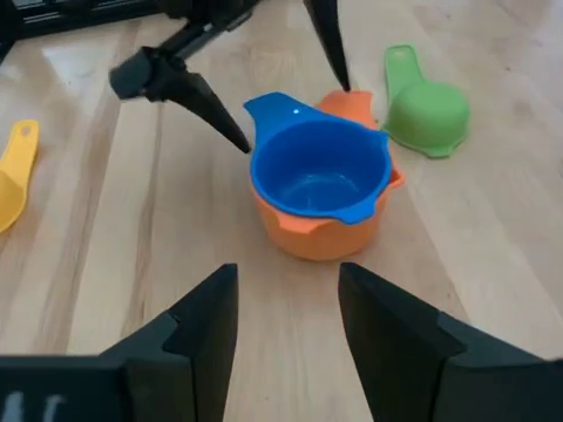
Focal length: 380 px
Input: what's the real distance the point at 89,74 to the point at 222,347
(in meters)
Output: ~0.435 metres.
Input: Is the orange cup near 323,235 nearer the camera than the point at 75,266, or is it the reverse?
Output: The orange cup near 323,235.
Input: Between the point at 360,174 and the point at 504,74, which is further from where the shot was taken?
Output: The point at 504,74.
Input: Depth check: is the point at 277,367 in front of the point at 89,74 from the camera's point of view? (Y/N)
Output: Y.
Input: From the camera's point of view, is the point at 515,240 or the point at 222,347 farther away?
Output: The point at 515,240.
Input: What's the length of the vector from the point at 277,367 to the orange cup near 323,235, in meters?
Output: ~0.074 metres.
